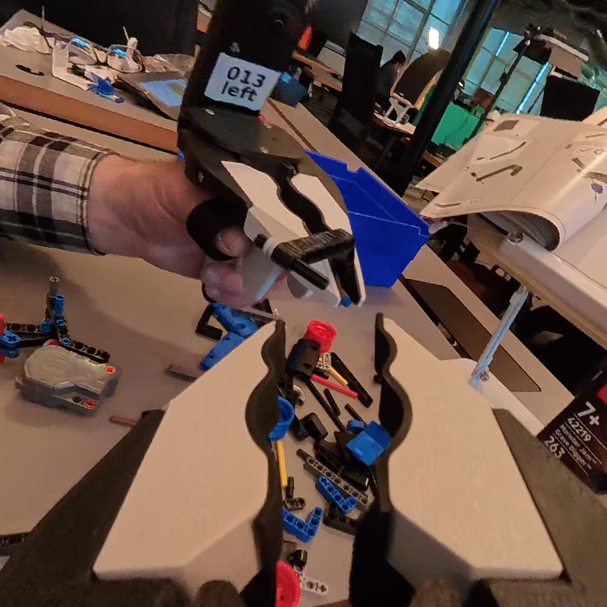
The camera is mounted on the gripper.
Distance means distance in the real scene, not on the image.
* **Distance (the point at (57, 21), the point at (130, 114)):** 53 cm
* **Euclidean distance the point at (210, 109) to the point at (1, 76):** 53 cm
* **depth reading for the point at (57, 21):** 106 cm
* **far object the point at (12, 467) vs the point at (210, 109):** the point at (210, 109)
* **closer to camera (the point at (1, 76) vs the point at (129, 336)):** the point at (129, 336)
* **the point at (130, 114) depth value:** 72 cm
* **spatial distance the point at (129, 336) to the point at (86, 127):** 49 cm
